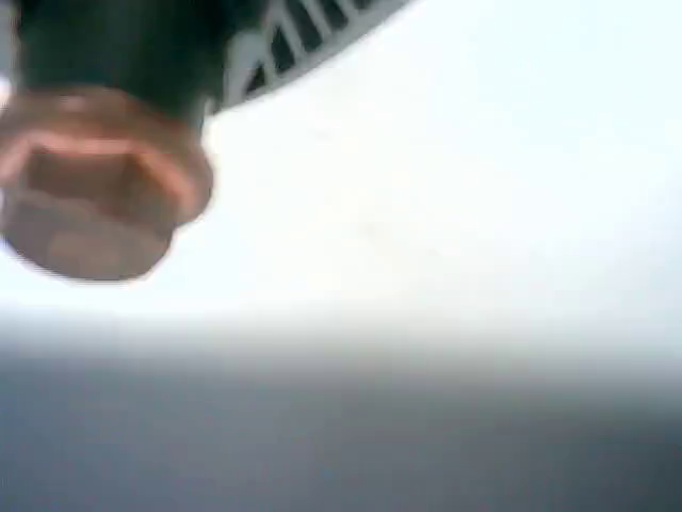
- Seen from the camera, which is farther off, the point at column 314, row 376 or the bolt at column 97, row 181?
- The point at column 314, row 376
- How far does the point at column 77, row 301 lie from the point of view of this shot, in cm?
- Roughly 21.6 cm
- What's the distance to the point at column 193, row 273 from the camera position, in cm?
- Roughly 23.7 cm
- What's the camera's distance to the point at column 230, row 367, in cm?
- Roughly 21.3 cm
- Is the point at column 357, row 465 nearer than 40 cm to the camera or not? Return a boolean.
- True
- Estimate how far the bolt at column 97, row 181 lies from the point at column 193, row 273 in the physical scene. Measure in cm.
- Roughly 16.2 cm
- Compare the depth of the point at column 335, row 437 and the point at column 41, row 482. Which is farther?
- The point at column 335, row 437
